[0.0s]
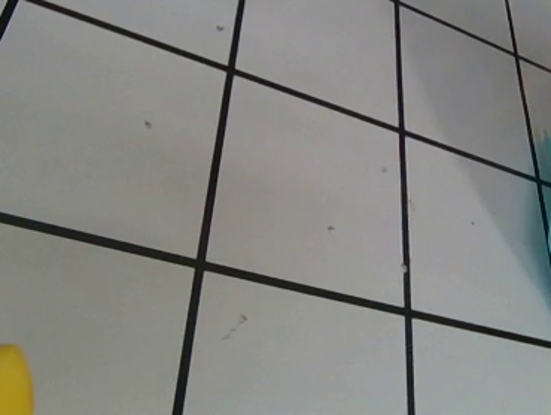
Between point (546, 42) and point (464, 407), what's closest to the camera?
point (464, 407)
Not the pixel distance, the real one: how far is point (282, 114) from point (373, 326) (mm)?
108
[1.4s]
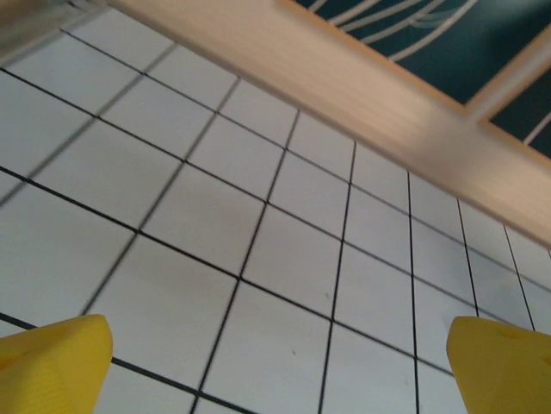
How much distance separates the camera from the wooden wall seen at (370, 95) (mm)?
508
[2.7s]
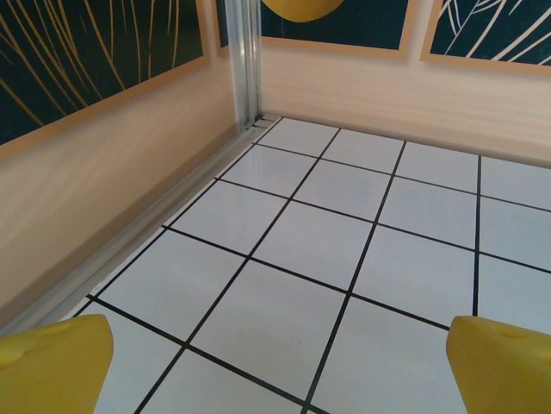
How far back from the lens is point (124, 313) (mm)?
282
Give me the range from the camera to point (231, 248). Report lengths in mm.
339
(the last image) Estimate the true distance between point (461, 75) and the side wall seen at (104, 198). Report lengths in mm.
484
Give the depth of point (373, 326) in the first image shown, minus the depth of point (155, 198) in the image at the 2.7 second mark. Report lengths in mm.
-202
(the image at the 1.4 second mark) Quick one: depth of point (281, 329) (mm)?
302
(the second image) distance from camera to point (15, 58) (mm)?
350
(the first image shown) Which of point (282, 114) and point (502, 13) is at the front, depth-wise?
point (282, 114)
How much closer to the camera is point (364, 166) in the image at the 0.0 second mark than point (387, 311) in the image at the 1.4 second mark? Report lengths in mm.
68
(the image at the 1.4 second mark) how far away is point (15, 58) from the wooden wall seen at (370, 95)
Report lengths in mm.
442
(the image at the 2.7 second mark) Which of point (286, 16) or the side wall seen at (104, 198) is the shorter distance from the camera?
side wall seen at (104, 198)
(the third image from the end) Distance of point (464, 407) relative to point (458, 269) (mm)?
65
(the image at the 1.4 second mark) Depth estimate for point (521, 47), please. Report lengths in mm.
425
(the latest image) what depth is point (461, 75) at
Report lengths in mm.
456
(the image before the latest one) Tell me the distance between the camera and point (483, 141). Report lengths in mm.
518
